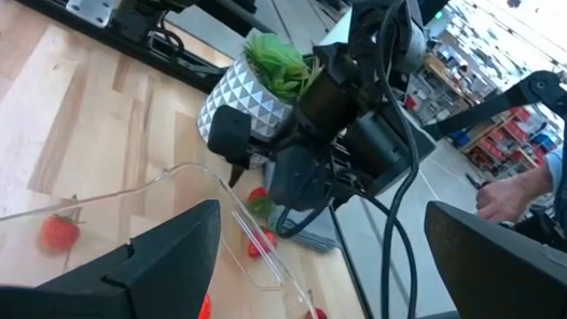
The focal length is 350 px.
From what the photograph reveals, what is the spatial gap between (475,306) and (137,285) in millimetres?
75

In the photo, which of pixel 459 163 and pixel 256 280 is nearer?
pixel 256 280

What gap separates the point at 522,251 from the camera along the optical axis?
0.230ft

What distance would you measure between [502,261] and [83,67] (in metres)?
0.492

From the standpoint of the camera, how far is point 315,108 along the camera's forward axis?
34.0 cm

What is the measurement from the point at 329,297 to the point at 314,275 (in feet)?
0.110

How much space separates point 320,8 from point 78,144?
5.012 m

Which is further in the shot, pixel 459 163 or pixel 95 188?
pixel 459 163

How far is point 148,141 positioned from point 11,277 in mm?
208

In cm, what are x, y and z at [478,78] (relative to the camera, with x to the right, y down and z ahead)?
(256.5, -107.3, 449.1)

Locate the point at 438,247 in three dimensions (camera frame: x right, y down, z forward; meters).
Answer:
(0.044, 0.025, 0.099)

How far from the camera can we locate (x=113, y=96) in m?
0.440

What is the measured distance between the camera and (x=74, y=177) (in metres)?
0.334

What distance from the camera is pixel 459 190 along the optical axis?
4.408m

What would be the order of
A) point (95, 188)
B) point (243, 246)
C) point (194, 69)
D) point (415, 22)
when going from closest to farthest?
point (415, 22) → point (95, 188) → point (243, 246) → point (194, 69)

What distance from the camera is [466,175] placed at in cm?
504.9

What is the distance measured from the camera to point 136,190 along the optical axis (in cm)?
37.0

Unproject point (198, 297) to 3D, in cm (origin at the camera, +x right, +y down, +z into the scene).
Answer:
(-2.2, 3.5, 9.0)

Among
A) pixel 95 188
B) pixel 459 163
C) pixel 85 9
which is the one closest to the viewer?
pixel 95 188

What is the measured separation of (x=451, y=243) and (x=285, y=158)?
268 millimetres

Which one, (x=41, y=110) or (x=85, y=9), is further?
(x=85, y=9)

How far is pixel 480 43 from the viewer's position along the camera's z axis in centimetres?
447.4

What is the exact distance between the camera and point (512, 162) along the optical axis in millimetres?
4830
